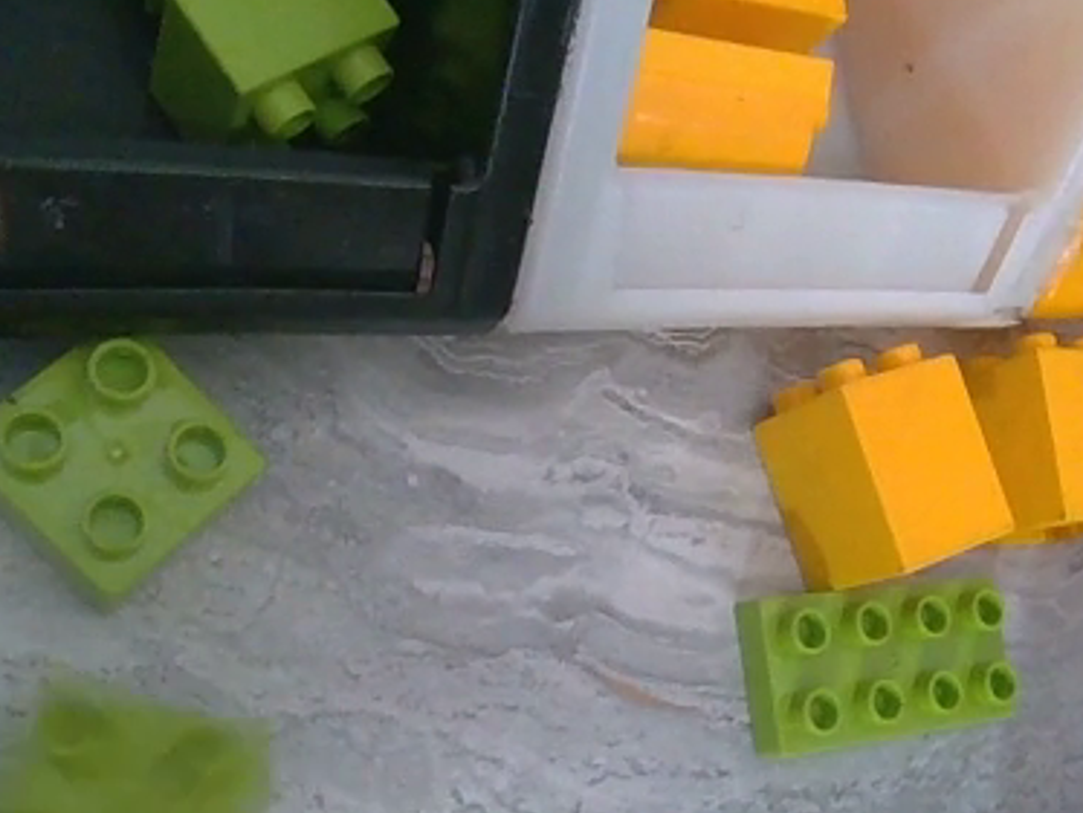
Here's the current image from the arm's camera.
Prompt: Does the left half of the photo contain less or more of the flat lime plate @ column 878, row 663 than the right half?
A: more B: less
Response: B: less

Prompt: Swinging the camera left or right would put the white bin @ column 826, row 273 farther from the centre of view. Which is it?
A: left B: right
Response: A: left

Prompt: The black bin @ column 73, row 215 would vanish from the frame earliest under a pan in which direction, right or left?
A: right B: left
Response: A: right

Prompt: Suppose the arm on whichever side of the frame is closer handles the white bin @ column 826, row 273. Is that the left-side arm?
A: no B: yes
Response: A: no

